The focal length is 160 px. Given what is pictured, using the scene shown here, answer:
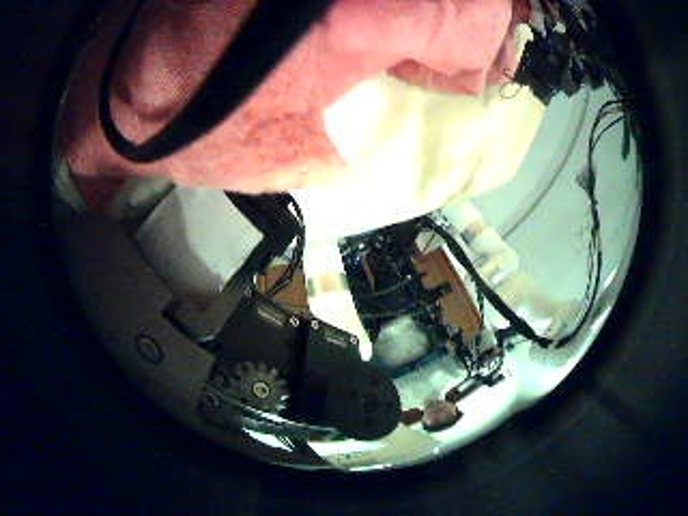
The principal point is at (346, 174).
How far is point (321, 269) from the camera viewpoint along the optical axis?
12.38 inches

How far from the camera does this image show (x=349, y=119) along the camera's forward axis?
0.194 m

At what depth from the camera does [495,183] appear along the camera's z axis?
46.4 centimetres

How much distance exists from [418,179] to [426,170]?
2.4 cm

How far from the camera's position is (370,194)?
0.296 m

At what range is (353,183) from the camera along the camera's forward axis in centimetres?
26.6

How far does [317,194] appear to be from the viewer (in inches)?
10.20

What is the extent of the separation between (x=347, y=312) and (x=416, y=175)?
0.302 m

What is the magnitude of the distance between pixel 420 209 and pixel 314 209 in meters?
0.267

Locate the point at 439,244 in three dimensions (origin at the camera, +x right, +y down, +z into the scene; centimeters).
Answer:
(90.0, 67.5, 136.5)

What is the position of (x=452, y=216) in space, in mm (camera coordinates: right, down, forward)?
(341, 135, 457)

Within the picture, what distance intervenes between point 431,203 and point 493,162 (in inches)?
9.12

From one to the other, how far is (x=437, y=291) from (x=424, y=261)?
1.468 meters

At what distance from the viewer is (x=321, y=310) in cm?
25.2

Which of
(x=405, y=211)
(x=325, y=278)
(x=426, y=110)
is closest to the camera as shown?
(x=426, y=110)

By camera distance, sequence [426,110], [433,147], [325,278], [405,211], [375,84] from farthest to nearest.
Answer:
1. [405,211]
2. [325,278]
3. [433,147]
4. [426,110]
5. [375,84]

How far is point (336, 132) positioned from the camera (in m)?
0.201

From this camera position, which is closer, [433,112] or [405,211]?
[433,112]

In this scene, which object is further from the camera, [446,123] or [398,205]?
[398,205]

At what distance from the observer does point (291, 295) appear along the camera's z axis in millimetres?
1135

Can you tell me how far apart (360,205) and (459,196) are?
322 mm

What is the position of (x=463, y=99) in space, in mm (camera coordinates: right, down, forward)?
(189, -121, 213)

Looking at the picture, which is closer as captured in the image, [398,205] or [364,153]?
[364,153]
